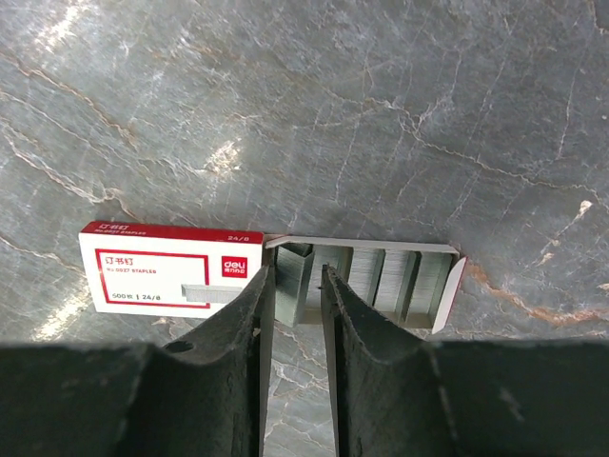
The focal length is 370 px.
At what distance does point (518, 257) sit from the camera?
0.520 feet

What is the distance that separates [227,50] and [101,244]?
0.279 ft

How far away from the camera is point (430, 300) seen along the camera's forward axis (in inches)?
6.58

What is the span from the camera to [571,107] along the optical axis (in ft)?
0.42

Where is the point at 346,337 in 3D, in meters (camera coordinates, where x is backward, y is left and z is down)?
(-0.083, -0.010, 0.024)

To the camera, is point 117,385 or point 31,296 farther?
point 31,296

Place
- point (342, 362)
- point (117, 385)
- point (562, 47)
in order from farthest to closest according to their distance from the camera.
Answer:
point (562, 47) > point (342, 362) > point (117, 385)

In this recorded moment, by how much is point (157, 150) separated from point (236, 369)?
0.10 m

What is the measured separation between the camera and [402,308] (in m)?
0.17

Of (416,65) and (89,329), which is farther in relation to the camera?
(89,329)

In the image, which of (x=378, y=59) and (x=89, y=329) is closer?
(x=378, y=59)

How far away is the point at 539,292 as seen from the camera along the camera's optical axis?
16.8 cm

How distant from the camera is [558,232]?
15.3 cm

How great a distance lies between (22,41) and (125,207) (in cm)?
6.1

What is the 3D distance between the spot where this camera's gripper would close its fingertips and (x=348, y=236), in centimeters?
2.6

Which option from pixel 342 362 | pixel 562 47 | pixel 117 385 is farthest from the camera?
pixel 562 47

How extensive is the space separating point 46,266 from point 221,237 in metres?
0.08

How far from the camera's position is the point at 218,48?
11.8 centimetres

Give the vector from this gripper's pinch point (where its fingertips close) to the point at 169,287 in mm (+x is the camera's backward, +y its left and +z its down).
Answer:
(0, 51, 5)

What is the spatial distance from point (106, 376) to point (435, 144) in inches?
5.06

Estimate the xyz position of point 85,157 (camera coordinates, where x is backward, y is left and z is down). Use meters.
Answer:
(-0.135, 0.080, -0.026)

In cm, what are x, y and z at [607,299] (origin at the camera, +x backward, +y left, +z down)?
(-17.0, -14.1, 3.3)

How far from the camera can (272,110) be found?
128 millimetres

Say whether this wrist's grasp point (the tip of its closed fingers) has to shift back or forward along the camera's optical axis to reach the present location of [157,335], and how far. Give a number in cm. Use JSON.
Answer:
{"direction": "forward", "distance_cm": 2.7}

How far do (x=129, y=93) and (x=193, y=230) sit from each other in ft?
0.18

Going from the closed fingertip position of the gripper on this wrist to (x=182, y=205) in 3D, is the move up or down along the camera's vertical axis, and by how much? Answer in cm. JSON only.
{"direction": "up", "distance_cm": 2.7}

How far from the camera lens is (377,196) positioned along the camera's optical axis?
0.472ft
